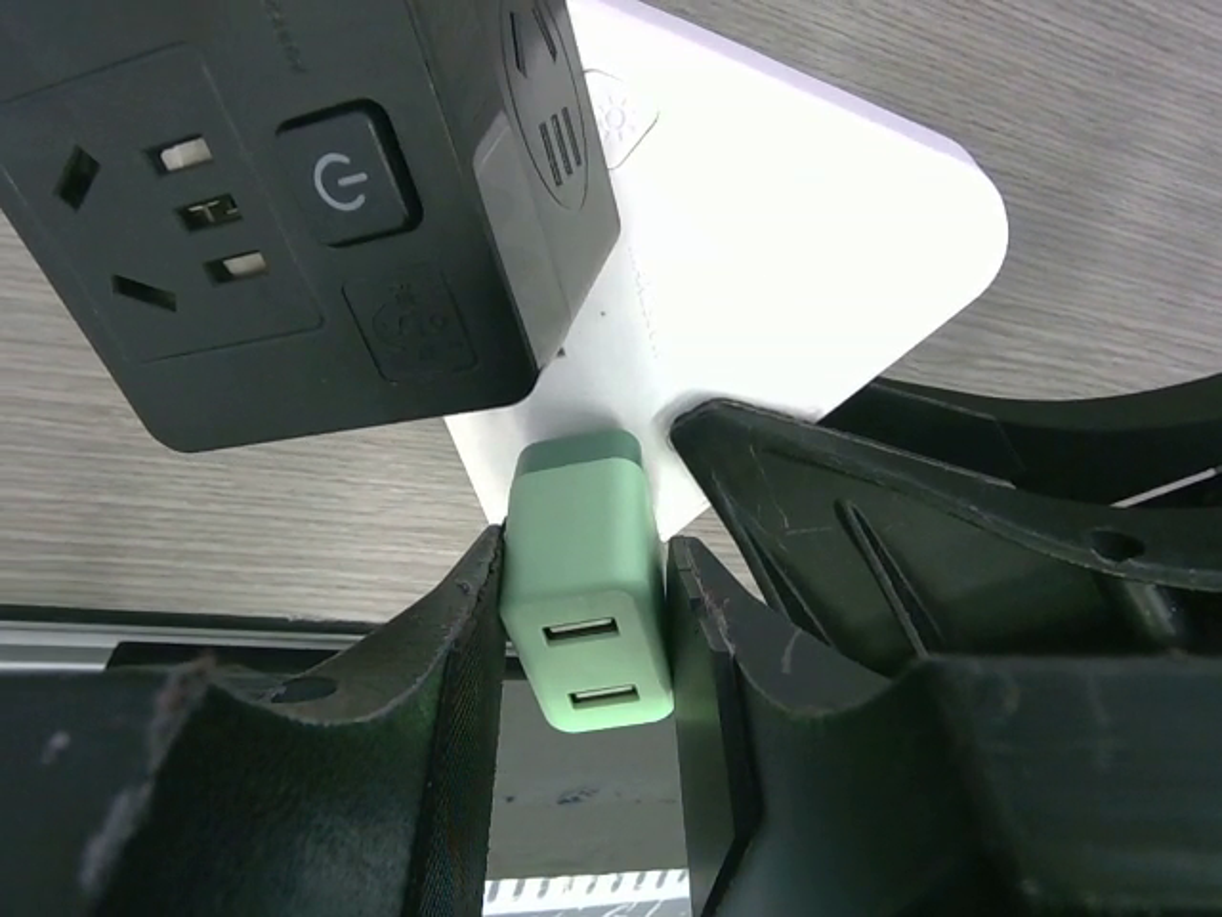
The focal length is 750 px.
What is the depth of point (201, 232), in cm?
8.2
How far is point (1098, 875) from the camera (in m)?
0.031
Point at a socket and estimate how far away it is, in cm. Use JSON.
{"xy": [291, 218], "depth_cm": 8.2}
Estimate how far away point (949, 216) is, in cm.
13.2
